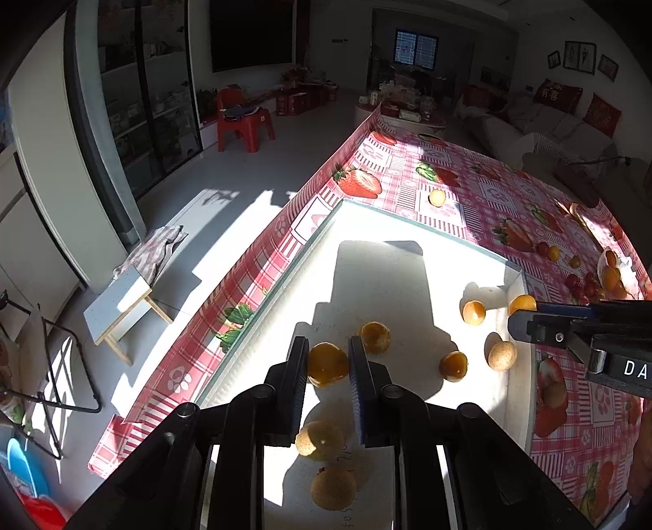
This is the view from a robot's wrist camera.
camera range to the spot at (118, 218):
0.867 meters
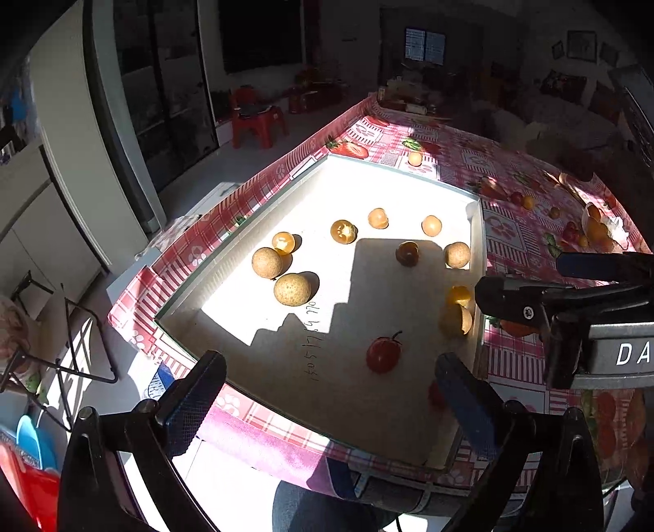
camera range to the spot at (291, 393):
0.149 meters
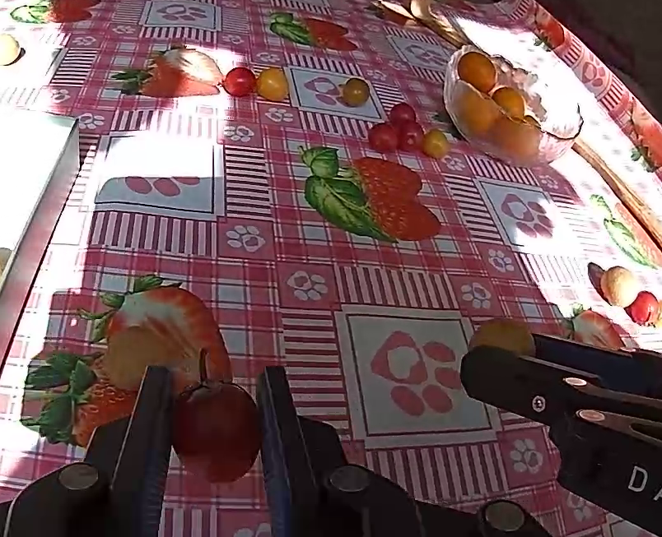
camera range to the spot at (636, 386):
0.157 meters
